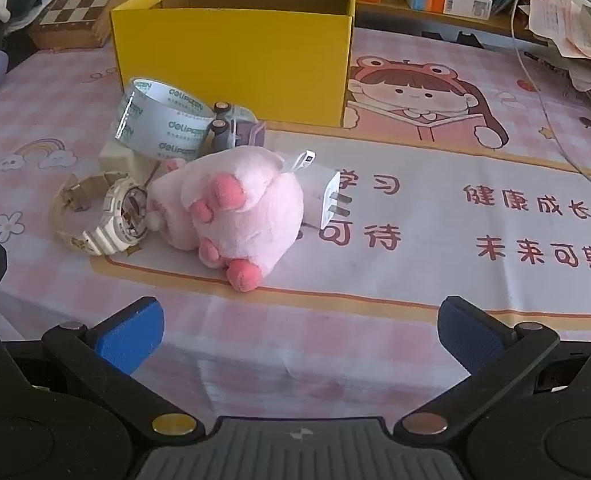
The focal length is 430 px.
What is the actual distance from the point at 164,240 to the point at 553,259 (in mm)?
307

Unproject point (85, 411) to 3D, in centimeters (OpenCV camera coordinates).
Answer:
(-3.3, 2.8, 5.8)

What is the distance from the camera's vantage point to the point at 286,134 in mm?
404

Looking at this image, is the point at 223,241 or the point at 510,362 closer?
the point at 510,362

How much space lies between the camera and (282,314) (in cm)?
26.7

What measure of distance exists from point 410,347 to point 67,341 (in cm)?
21.2

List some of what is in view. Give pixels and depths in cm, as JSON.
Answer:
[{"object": "pink plush toy", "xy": [245, 213], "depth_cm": 24.6}]

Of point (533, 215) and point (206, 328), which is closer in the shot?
point (206, 328)

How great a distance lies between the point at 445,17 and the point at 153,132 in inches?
21.88

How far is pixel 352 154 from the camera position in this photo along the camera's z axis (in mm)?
386

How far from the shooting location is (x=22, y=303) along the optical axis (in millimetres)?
262

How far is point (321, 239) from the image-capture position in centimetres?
31.3

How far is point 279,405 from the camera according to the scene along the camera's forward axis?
24.6 centimetres

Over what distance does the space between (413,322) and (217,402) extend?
0.13 metres

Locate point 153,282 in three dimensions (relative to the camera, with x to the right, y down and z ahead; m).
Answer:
(-0.096, 0.030, 0.278)

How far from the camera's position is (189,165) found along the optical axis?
27.6 centimetres

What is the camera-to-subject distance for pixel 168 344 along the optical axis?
0.25 m

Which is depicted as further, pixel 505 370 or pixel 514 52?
pixel 514 52
